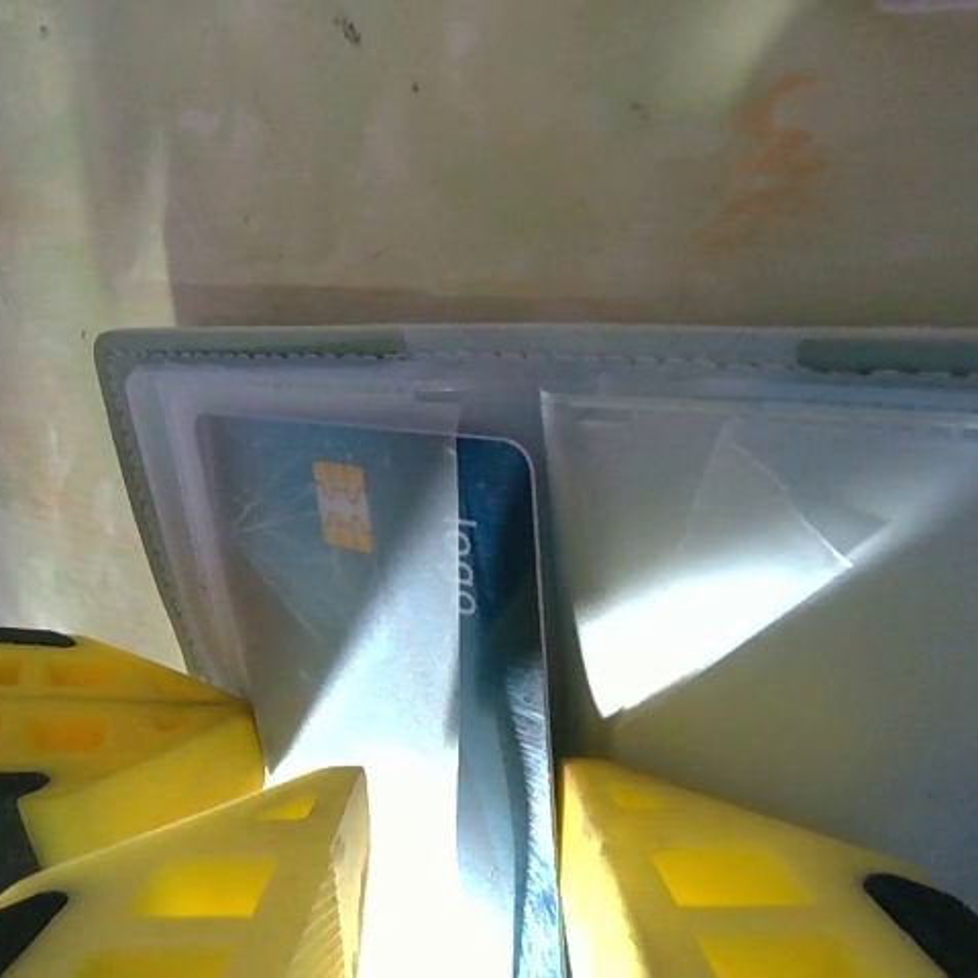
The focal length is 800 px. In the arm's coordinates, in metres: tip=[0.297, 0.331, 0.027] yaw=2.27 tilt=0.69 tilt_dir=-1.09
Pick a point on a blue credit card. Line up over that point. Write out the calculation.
Blue credit card: at (392, 591)
Spot straight below the gripper: (486, 781)
Error right in the image ≈ -0.013 m
Error up in the image ≈ 0.022 m
Image right, in the arm's axes = (cos(yaw), sin(yaw)) = (cos(2.27), sin(2.27)) = (-0.644, 0.765)
Image up, in the arm's axes = (-sin(yaw), cos(yaw)) = (-0.765, -0.644)
Move = error right × image right + error up × image up = -0.013 × (-0.644, 0.765) + 0.022 × (-0.765, -0.644) = (-0.008, -0.024) m
New position = tip + move = (0.297, 0.331) + (-0.008, -0.024) = (0.289, 0.307) m
Distance to move = √((-0.008)² + (-0.024)²) = 0.025 m
Lined up to begin with (within 0.02 m)? 0.025 ≥ 0.02, so no
